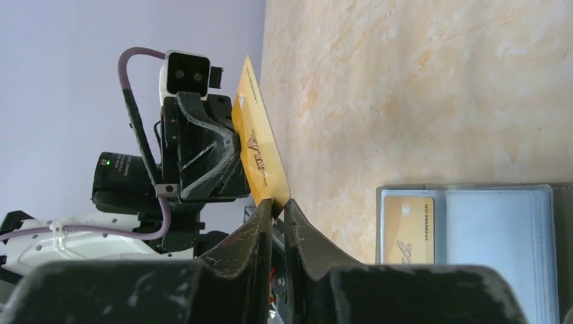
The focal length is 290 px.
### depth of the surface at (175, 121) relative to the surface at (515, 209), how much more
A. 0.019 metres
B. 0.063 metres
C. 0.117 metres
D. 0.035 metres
C

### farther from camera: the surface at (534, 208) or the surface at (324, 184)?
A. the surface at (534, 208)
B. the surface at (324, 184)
B

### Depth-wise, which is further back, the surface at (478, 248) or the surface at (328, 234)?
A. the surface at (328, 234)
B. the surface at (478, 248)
A

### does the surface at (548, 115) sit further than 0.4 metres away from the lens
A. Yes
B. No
B

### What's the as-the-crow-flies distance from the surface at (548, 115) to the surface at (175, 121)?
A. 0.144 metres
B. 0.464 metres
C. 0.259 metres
C

